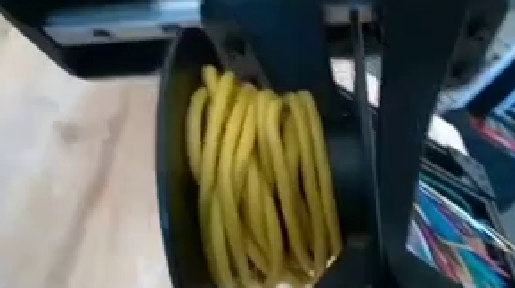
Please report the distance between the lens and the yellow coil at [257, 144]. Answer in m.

Around 0.129 m.

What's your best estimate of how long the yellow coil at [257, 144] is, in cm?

It measures roughly 4.6 cm.

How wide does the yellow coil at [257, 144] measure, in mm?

I'd estimate 29 mm.

